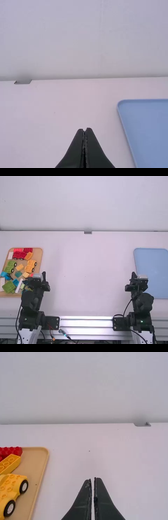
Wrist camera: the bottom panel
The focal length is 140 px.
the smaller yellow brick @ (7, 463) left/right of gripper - Left.
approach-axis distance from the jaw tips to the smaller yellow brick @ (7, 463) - 7.9 in.
